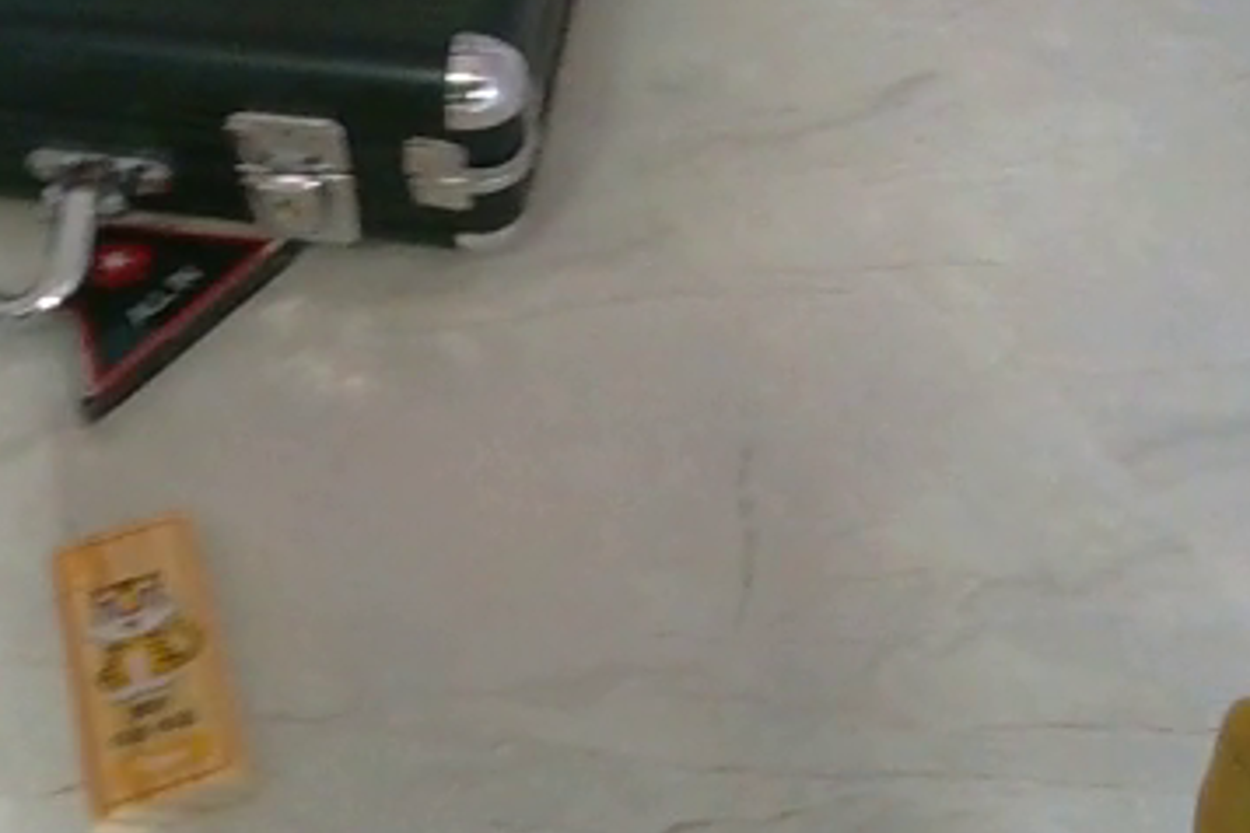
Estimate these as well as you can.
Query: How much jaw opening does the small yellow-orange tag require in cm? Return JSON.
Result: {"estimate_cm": 3.1}
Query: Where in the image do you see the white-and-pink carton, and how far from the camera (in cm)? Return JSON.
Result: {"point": null, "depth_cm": null}
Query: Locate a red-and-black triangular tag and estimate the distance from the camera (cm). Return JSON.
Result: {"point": [169, 306], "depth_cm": 33.4}
